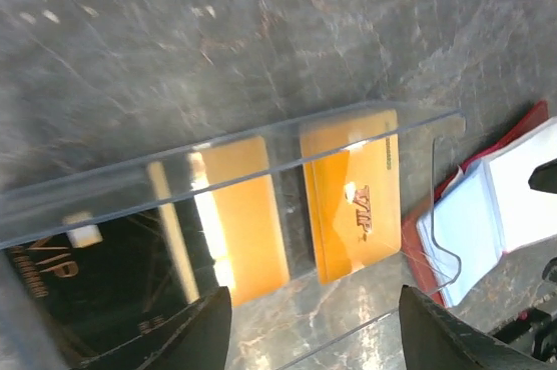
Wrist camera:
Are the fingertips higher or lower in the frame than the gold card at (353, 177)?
lower
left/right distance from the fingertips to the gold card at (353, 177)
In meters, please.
0.020 m right
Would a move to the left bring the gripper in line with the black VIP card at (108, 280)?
yes
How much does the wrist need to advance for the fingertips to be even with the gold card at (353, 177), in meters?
0.092 m
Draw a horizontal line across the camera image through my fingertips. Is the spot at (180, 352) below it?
yes
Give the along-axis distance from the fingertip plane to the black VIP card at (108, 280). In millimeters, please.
17 mm
